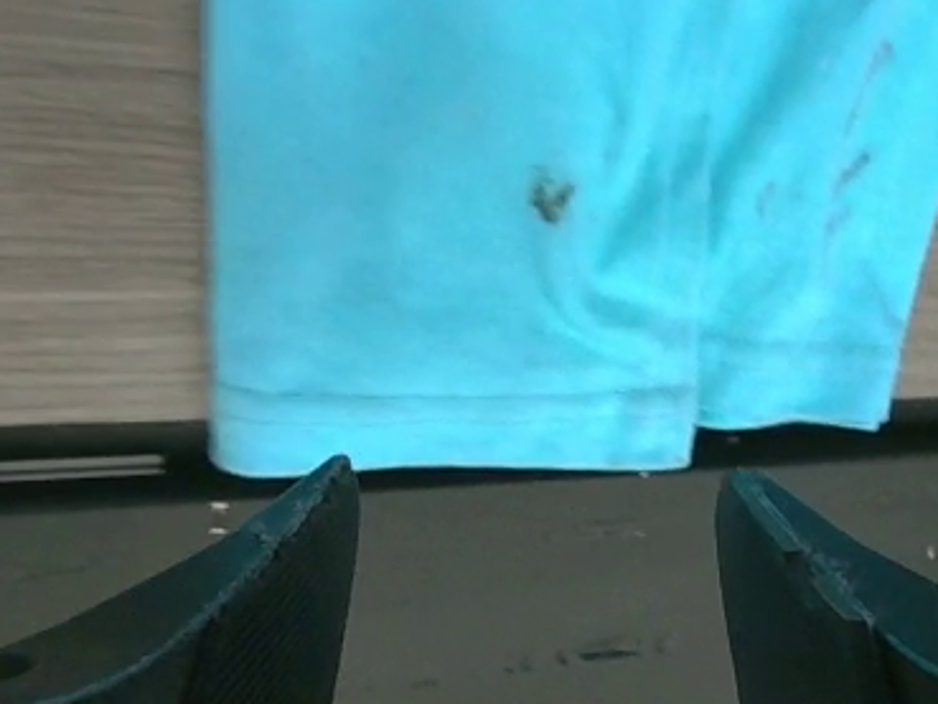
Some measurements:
To line up with the turquoise cloth at [596, 52], the gripper must shift right.
Ignoring sideways offset, the turquoise cloth at [596, 52] is ahead of the fingertips along the approach axis by 10.6 centimetres.
